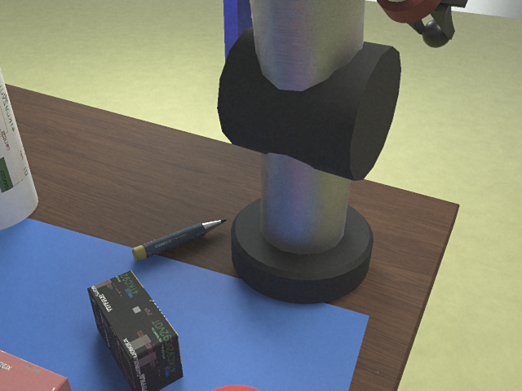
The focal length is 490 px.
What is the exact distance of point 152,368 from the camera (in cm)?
32.9

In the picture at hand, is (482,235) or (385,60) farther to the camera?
(482,235)

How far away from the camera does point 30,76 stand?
2832mm

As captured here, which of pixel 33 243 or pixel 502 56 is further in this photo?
pixel 502 56

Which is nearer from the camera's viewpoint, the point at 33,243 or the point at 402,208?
the point at 33,243

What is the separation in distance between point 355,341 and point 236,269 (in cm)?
12.2

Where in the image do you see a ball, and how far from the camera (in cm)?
[434, 35], 67.8 cm

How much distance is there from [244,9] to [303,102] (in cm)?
196.8

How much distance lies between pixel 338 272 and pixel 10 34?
3.830 metres

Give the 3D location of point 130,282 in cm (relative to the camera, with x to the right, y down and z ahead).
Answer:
(-9.8, 6.5, 36.9)

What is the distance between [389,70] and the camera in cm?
34.8

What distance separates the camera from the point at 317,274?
1.302 ft

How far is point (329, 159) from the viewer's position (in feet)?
1.117

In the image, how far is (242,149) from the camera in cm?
64.5

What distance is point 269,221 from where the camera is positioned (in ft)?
1.363

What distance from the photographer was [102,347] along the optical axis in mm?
376

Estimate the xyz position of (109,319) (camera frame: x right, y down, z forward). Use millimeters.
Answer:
(-104, 86, 339)

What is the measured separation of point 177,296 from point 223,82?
0.611 ft
